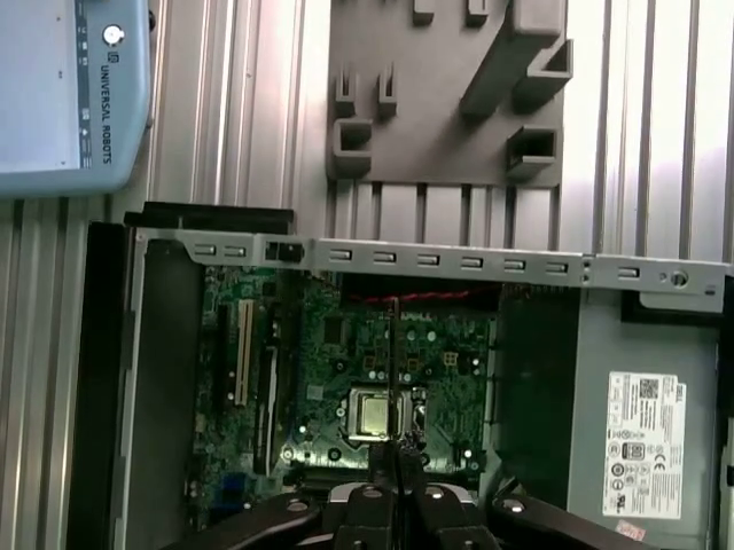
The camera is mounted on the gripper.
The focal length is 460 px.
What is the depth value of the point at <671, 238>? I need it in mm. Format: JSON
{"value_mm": 403}
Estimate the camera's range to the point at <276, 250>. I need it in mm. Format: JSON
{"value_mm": 230}
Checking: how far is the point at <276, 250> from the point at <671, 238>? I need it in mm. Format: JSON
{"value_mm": 364}
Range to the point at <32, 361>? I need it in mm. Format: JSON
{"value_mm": 402}
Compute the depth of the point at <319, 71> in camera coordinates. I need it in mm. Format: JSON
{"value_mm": 404}
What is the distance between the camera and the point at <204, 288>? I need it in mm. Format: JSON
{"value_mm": 384}
